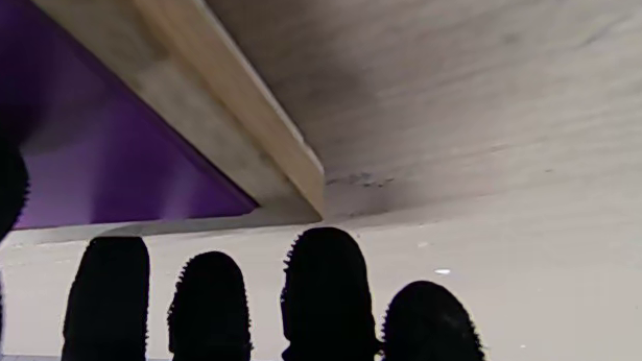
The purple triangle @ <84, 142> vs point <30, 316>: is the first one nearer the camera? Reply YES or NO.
YES
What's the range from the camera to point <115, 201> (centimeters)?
About 11.4 cm from the camera.
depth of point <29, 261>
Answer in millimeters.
Close to 212 mm.
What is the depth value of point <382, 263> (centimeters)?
17.8 cm.
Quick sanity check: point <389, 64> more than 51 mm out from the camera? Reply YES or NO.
YES
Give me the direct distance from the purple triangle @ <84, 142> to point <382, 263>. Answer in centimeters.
Close to 10.9 cm.
